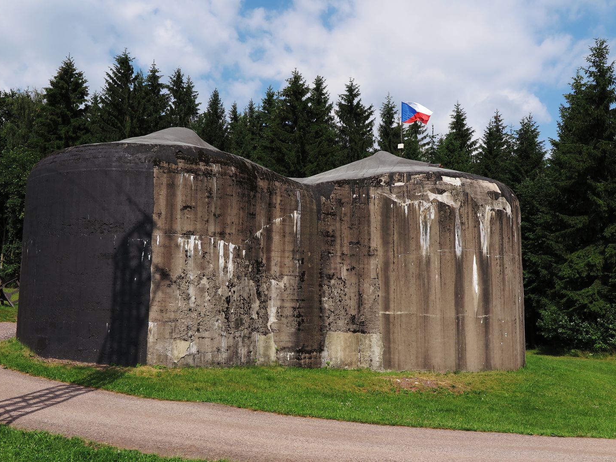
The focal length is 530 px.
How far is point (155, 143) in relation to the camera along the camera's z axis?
45.6ft

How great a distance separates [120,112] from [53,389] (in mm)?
30051

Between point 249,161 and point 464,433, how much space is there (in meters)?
9.53

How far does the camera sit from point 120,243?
43.2 feet

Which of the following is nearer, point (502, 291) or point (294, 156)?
point (502, 291)

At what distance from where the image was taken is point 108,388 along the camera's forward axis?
1119cm

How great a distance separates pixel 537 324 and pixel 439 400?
64.2 feet

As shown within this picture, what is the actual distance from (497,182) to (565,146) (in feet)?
48.1

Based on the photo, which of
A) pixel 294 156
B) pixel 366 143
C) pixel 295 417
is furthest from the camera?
pixel 366 143

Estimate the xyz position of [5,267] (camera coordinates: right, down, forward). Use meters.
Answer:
(-21.42, 2.59, 37.37)

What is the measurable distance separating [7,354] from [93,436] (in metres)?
6.91

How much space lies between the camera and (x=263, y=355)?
15.0 m

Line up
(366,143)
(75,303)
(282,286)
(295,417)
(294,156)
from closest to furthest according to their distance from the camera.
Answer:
(295,417), (75,303), (282,286), (294,156), (366,143)

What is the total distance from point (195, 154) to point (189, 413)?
691 cm

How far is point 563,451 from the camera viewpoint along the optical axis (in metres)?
9.14

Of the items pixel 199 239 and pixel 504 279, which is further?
pixel 504 279

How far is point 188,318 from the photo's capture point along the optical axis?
1342cm

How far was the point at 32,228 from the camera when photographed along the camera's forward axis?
14359mm

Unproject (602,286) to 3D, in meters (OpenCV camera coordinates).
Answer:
(15.22, 2.89, 27.38)

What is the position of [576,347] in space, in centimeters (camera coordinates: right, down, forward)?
(1464, 637, 2880)

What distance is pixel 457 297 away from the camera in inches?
635

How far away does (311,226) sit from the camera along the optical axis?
1658cm

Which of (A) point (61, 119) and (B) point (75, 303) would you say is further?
(A) point (61, 119)
